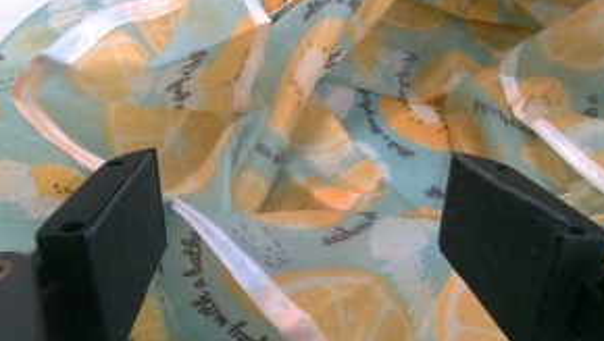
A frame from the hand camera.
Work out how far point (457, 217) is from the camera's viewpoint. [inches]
4.1in
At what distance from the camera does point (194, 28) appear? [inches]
5.7in
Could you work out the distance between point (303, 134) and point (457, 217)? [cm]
8.9cm
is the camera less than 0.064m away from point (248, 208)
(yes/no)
No
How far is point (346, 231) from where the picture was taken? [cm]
13.1cm
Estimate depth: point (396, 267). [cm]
12.4cm
